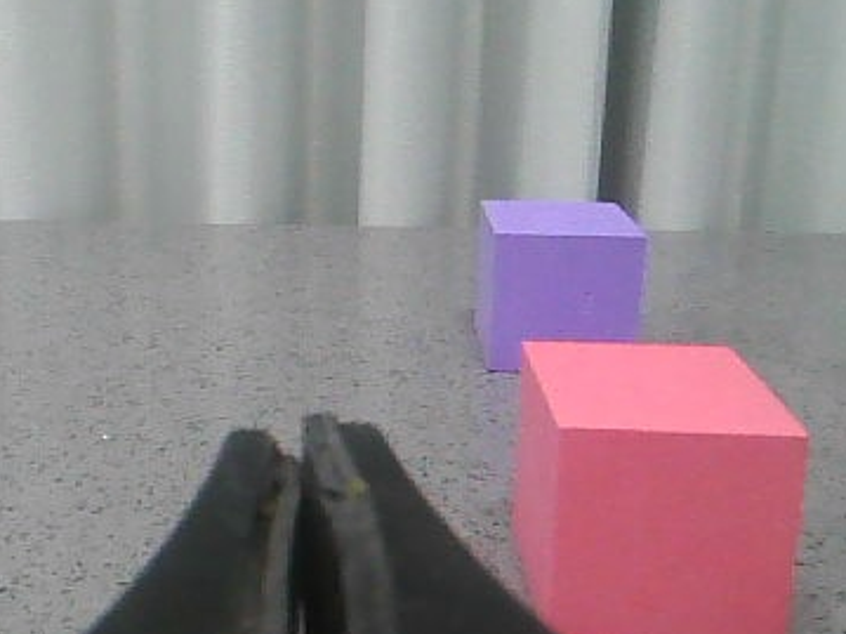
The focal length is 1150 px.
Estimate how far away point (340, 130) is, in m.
0.737
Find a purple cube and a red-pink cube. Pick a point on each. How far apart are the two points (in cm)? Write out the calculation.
Purple cube: pixel (559, 262), depth: about 46.5 cm
Red-pink cube: pixel (663, 458), depth: about 27.8 cm
Offset across the image: about 4.7 cm
Depth offset = 46.5 - 27.8 = 18.7 cm
Total distance = sqrt(offset across the image^2 + depth offset^2) = sqrt(4.7^2 + 18.7^2) = 19.3 cm
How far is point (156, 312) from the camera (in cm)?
54.7
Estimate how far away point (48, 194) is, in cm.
72.2
